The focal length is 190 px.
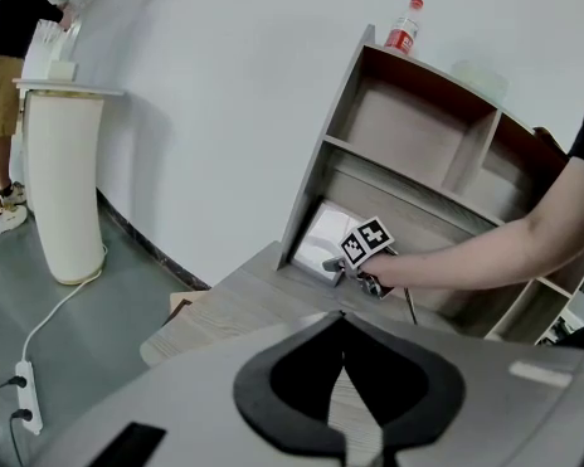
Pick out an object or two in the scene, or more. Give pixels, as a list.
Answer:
- person [5, 13]
- white pedestal [63, 180]
- red bottle [404, 25]

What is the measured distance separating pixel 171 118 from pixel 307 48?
595mm

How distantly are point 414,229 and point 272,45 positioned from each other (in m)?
0.706

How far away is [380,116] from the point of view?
39.6 centimetres

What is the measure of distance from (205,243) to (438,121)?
893mm

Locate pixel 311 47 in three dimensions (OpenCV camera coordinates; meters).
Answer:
(0.026, -0.528, 0.401)

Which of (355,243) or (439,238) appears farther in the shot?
(439,238)

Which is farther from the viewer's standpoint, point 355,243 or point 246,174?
point 246,174

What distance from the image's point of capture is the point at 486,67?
8.82 inches

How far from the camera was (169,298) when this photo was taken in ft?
2.874

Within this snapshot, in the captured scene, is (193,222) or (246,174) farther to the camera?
(193,222)

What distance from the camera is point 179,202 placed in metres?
0.768

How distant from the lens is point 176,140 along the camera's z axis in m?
0.684

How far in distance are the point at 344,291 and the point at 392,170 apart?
13.29 inches

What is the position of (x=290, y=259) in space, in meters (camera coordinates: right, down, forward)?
(-0.006, 0.074, 0.539)

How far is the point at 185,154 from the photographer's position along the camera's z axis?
2.242ft

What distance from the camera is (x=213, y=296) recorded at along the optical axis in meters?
0.377

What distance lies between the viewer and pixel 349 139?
44.6cm
